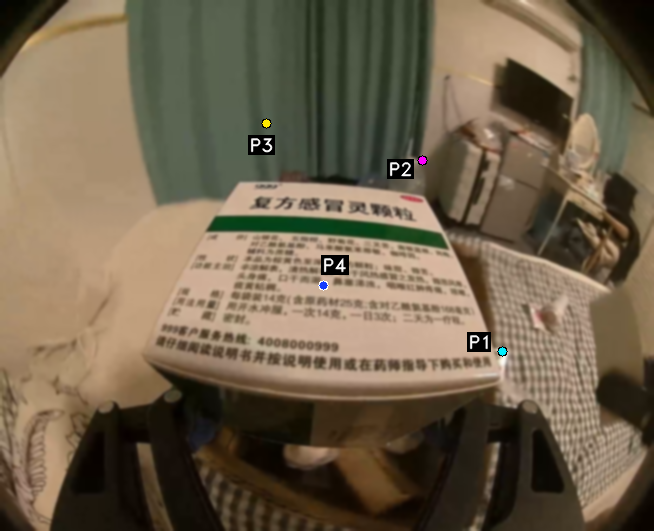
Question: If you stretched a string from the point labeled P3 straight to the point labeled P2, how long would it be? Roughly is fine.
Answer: 128 cm.

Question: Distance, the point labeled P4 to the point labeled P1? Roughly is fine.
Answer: 40 cm.

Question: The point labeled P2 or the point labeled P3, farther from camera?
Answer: The point labeled P2.

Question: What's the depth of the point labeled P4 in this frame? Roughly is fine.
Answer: 5 cm.

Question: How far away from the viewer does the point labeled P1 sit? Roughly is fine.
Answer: 30 cm.

